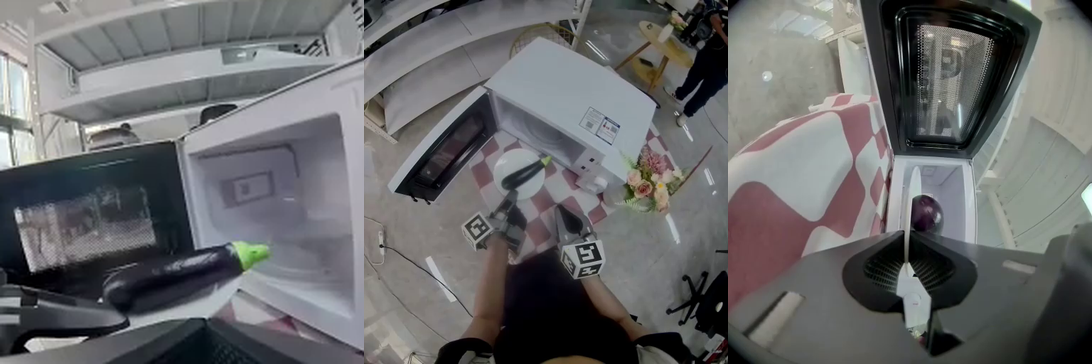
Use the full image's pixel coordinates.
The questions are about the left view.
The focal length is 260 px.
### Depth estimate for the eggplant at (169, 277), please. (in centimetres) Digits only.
22.0

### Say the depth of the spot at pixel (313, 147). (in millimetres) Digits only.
467

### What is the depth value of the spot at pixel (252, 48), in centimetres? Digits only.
184.0

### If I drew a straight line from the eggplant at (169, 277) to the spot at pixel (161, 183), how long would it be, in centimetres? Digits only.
22.2

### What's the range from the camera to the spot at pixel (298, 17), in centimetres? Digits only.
141.8

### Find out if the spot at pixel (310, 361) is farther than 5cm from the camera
Yes

